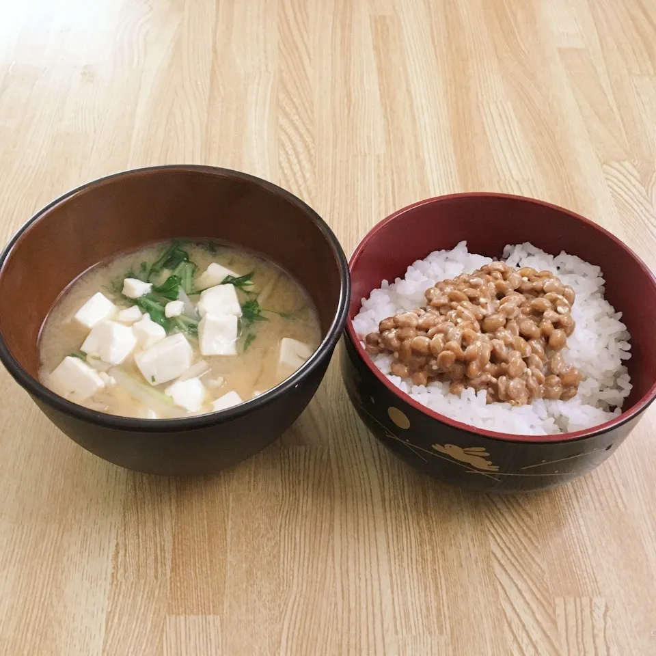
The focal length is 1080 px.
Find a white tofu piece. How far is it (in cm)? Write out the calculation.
Location: (165, 359)
Opposite edges: (141, 373), (190, 345)
Apparent span = sqrt((190 - 141)^2 + (373 - 345)^2) = 56 px
True span: about 1.9 cm
Depth = focal length * true span / apparent span = 1080 * 1.9 / 56 = 36.6 cm
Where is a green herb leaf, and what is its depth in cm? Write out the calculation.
Location: (169, 260)
Opposite edges: (148, 275), (182, 249)
Apparent span = sqrt((182 - 148)^2 + (275 - 249)^2) = 43 px
True span: about 1.6 cm
Depth = focal length * true span / apparent span = 1080 * 1.6 / 43 = 40.2 cm
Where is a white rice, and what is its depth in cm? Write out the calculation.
Location: (581, 350)
Opposite edges: (363, 298), (628, 376)
Apparent span = sqrt((628 - 363)^2 + (376 - 298)^2) = 276 px
True span: about 9.8 cm
Depth = focal length * true span / apparent span = 1080 * 9.8 / 276 = 38.3 cm
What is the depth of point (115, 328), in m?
0.369
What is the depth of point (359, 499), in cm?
37.5
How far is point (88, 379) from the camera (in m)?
0.357
